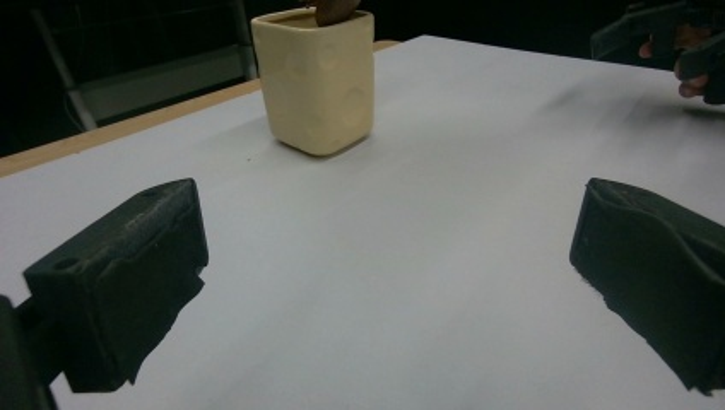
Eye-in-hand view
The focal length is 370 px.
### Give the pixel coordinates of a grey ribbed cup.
grey ribbed cup not found

### As seen in the photo, which lies farther from the camera: the cup at (x=315, y=81) or point (x=683, y=35)?
point (x=683, y=35)

